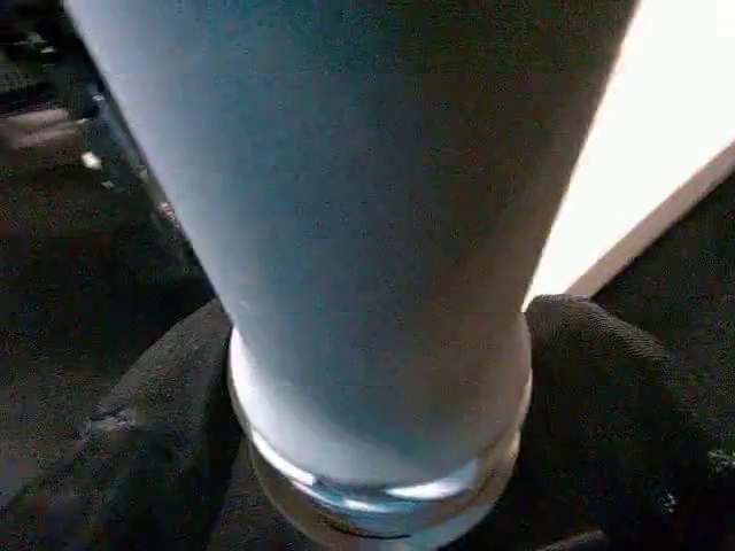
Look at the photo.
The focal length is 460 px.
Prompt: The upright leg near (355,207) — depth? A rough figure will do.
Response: 0.04 m or so.

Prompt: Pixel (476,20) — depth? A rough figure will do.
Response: 0.03 m or so.

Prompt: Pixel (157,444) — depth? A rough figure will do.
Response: 0.06 m or so.

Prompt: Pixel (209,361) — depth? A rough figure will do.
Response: 0.07 m or so.

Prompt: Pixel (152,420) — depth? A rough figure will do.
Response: 0.06 m or so.

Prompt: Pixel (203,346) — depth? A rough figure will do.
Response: 0.08 m or so.

